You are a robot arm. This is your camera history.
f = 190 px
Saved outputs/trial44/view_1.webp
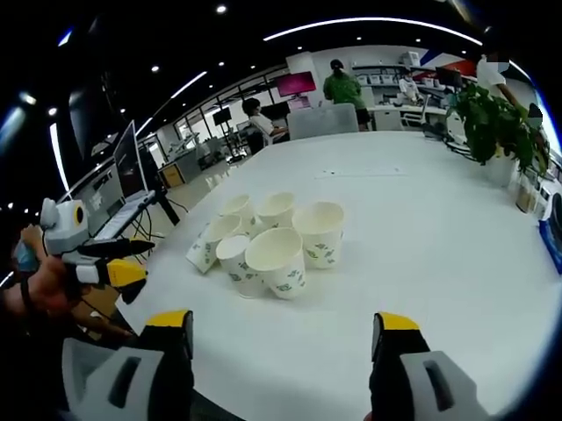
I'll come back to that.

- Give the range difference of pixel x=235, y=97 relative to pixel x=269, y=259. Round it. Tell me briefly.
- It's 3.58 m deeper.
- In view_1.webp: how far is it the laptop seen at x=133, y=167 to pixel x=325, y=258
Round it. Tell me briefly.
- Just about 0.60 m.
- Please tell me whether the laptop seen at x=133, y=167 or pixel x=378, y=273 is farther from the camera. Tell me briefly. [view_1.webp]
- It's the laptop seen at x=133, y=167.
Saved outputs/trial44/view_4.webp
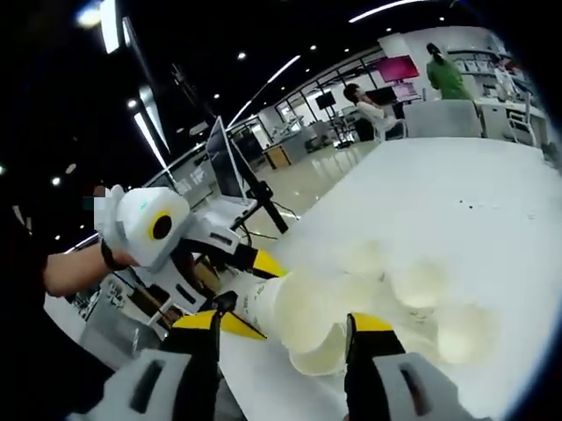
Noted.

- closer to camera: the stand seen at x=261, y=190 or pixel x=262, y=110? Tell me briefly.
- Should be the stand seen at x=261, y=190.
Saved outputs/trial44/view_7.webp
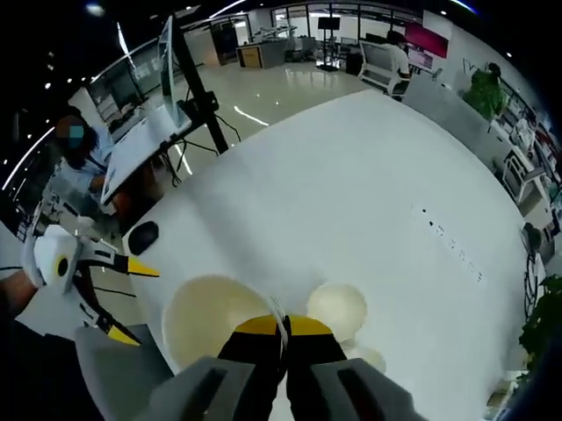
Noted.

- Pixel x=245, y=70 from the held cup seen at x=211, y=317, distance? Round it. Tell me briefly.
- Somewhere around 4.92 m.
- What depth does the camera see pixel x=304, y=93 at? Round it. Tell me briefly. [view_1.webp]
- Estimated at 2.18 m.
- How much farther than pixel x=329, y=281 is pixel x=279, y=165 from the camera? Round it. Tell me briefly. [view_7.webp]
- Around 0.13 m, I think.
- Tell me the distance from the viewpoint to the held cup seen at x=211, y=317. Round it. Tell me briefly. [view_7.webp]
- Looks like 0.12 m.
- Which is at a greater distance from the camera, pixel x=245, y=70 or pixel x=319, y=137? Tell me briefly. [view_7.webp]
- The more distant is pixel x=245, y=70.
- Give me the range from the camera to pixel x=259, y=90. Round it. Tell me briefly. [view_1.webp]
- Estimated at 3.62 m.
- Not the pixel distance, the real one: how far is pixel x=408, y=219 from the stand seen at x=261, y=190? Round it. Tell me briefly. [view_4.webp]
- ~0.45 m
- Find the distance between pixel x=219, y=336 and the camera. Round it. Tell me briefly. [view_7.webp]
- It's roughly 0.12 m from the lens.
